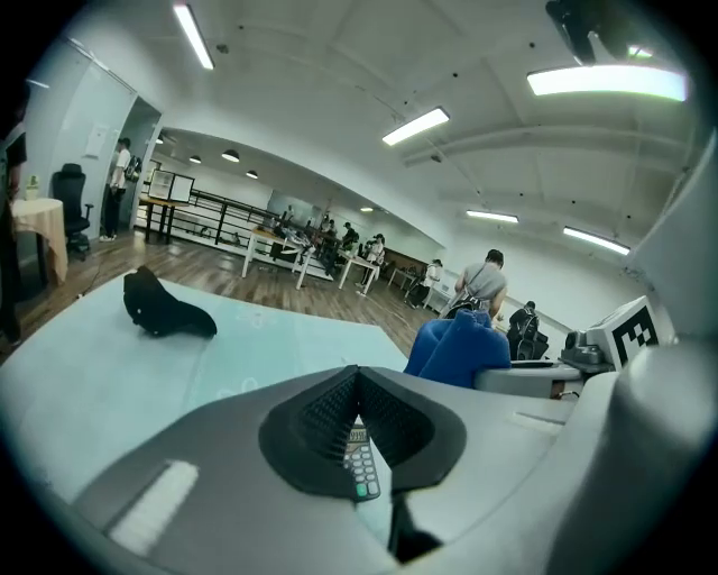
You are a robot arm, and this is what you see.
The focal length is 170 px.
How far is the cloth near <458, 348> to the spot at <349, 301>?

314 cm.

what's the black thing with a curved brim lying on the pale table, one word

cap

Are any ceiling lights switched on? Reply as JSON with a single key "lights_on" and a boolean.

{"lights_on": true}

Between the cloth near <458, 348> and the spot at <340, 307>, which is nearer the lens?

The cloth near <458, 348>.

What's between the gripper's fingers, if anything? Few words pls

a calculator

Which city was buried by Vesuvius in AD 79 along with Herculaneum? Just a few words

Pompeii

